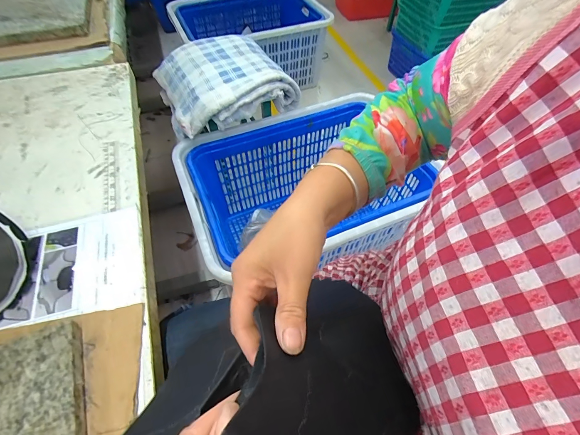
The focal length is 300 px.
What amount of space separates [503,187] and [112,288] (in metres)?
0.412

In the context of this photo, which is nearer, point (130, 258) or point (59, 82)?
point (130, 258)

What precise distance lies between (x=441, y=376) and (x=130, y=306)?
33.8 centimetres

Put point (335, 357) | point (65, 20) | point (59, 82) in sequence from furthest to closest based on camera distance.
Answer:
point (65, 20), point (59, 82), point (335, 357)

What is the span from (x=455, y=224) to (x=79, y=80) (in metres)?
0.773

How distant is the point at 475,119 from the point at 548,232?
8.9cm

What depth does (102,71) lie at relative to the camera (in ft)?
2.173

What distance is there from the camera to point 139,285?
0.377m

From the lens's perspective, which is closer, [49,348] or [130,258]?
[49,348]

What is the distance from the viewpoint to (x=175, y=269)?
119.1cm

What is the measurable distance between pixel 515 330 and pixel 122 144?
0.584 meters

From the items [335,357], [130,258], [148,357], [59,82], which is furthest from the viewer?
[59,82]

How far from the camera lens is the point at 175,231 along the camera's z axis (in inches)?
50.17

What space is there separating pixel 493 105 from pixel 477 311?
0.416 feet

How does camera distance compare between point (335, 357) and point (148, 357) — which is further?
point (148, 357)

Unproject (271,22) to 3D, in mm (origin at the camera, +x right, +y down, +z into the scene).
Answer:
(-119, -1269, 1967)

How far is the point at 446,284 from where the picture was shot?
0.170 m

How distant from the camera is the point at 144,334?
34.4cm

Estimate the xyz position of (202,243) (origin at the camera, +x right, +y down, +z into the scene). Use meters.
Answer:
(-0.233, 0.070, 0.807)

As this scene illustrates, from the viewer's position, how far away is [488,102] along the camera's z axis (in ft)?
0.622

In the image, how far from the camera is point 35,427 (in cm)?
27.1

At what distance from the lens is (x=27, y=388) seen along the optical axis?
0.946 ft

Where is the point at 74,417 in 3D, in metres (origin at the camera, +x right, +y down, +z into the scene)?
(-0.198, 0.184, 0.278)
